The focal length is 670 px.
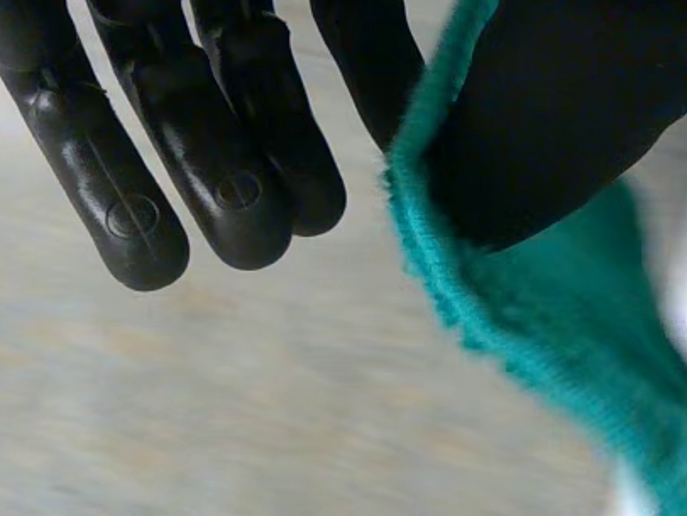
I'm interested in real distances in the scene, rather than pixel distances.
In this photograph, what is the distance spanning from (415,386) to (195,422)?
0.641 feet

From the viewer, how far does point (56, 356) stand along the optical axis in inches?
22.88

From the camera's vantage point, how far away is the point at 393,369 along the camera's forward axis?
0.58 m

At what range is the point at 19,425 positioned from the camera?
0.58 metres

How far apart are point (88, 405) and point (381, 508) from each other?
10.77 inches

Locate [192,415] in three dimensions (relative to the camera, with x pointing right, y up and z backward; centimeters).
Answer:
(-13.4, -13.9, -57.8)

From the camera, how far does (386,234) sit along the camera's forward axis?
23.15 inches

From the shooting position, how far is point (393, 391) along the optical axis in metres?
0.58

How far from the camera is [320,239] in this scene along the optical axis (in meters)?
0.59

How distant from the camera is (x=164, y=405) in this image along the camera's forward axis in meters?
0.58

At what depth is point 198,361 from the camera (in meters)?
0.58

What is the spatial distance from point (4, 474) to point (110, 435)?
0.339ft

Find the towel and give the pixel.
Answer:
(522,317)

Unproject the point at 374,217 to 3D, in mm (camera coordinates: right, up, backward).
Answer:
(27, 35, -588)

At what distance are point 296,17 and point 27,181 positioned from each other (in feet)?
0.93
